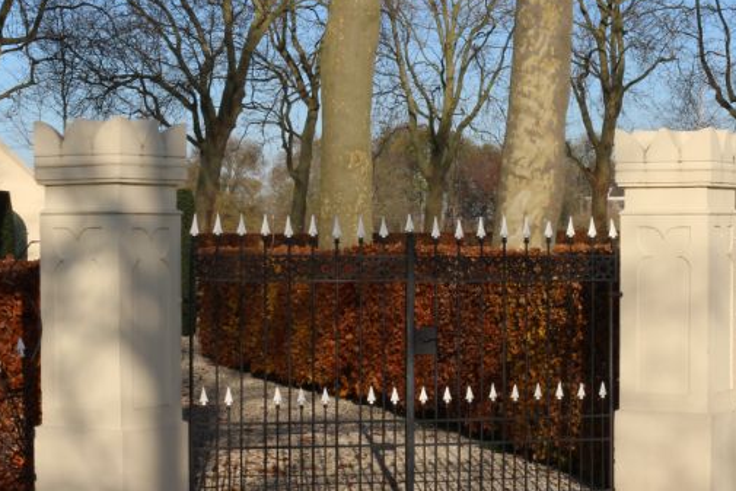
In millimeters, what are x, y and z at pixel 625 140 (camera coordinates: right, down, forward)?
(1671, -679, 8020)

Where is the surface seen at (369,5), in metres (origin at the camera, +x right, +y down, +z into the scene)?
(0.02, -2.69, 13.92)

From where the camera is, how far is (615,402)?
335 inches

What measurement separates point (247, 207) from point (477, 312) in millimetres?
39545

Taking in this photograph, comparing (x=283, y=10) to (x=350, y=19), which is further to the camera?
(x=283, y=10)

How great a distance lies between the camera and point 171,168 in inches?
285

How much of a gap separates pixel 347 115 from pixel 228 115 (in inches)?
596

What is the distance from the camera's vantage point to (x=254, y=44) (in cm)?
2881

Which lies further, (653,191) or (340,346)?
(340,346)

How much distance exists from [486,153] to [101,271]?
46.0 meters

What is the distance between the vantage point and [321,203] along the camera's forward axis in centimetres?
1379

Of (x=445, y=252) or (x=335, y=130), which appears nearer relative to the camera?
(x=445, y=252)

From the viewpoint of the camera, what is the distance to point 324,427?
395 inches

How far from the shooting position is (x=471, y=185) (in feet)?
177

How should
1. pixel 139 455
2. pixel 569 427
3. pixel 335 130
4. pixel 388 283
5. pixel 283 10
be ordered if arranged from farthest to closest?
pixel 283 10 → pixel 335 130 → pixel 388 283 → pixel 569 427 → pixel 139 455

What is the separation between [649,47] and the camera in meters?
32.6

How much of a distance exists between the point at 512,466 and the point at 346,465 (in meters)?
1.25

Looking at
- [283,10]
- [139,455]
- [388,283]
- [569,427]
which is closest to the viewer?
[139,455]

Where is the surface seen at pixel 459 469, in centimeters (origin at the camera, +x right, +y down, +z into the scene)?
(59, 144, 797)

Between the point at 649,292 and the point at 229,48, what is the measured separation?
22.4 m

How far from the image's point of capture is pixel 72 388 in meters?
7.11

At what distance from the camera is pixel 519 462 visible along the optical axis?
961cm

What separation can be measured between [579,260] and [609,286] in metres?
0.27
